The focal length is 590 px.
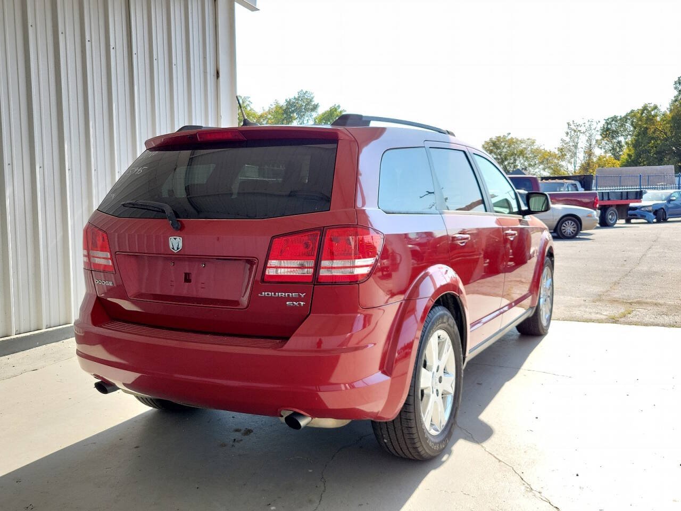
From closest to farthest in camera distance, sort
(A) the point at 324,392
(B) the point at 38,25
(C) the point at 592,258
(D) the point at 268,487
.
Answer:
(A) the point at 324,392 → (D) the point at 268,487 → (B) the point at 38,25 → (C) the point at 592,258

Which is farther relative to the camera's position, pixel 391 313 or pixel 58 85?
pixel 58 85

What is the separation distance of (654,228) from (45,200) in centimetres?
2129

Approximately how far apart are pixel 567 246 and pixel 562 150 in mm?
68079

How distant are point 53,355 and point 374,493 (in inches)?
137

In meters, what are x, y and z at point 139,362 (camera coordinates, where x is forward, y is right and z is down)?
(2.71, -0.92, 0.49)

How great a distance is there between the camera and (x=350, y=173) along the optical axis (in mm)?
2613

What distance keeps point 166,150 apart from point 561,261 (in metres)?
10.3

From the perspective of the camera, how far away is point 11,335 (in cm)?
506

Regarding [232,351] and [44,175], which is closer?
[232,351]

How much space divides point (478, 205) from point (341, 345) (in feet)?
6.51

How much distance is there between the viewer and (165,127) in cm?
694

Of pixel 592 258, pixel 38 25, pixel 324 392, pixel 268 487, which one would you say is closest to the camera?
pixel 324 392

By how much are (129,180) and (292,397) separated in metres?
1.52

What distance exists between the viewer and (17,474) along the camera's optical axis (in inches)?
120

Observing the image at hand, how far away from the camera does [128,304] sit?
9.41 feet

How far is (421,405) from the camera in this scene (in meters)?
2.95

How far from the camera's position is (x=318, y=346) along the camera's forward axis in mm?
2418

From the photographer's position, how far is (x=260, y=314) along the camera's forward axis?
2525 mm

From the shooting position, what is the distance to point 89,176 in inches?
230

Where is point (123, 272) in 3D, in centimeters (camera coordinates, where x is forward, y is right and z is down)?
(288, -106, 8)

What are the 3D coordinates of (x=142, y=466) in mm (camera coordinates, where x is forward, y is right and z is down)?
(3111, -1041, 1105)

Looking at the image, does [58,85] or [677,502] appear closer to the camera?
[677,502]
